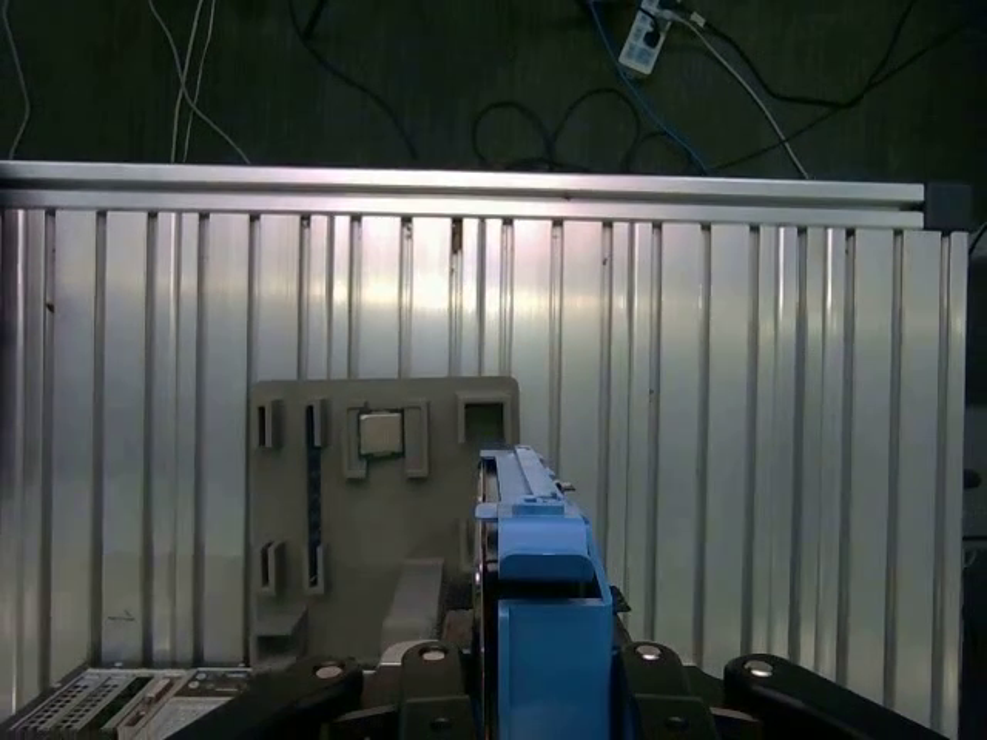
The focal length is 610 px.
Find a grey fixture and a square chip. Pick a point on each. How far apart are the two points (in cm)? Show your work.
Grey fixture: pixel (386, 524), depth ≈ 47.7 cm
Square chip: pixel (380, 437), depth ≈ 46.8 cm
Difference across the image ≈ 6.9 cm
Depth difference = 47.7 - 46.8 = 0.9 cm
Distance = sqrt(difference across the image^2 + depth difference^2) = sqrt(6.9^2 + 0.9^2) = 7.0 cm
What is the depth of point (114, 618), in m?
0.48
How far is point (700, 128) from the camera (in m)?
1.33
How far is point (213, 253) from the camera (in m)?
0.48
